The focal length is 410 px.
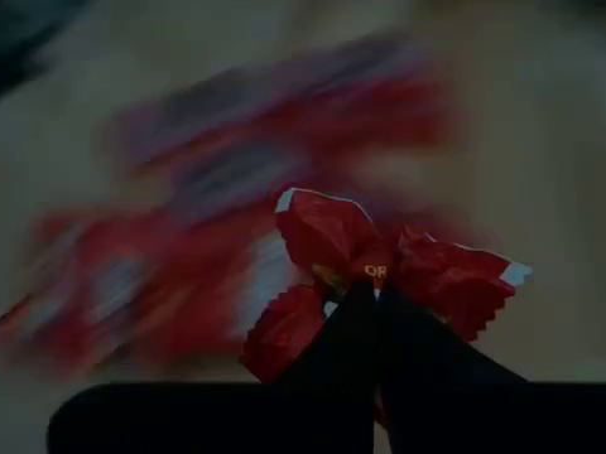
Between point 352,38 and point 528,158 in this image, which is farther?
point 352,38

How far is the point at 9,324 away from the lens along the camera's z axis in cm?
21.2

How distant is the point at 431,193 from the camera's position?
0.737ft

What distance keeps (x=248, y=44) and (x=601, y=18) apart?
10.57 inches

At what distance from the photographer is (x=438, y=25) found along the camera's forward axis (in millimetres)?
306

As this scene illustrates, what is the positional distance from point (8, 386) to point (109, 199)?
0.105 meters

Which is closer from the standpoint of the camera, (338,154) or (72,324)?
(72,324)

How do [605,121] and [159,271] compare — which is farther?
[605,121]

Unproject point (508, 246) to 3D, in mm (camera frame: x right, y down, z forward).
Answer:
(105, 10, 201)

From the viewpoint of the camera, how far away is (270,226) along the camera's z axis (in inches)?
8.48

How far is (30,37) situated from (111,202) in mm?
210

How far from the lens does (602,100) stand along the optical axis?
0.246 metres

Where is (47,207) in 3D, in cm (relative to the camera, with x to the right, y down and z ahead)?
(-14.9, -1.1, 25.1)

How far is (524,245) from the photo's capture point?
0.200 m

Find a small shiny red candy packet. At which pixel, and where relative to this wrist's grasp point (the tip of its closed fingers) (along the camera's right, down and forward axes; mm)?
(362, 273), offset (-2, -6, 6)

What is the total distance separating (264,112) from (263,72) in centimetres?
4.4

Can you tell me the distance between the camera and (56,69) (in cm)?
32.6

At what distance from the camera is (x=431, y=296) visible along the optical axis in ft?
0.351
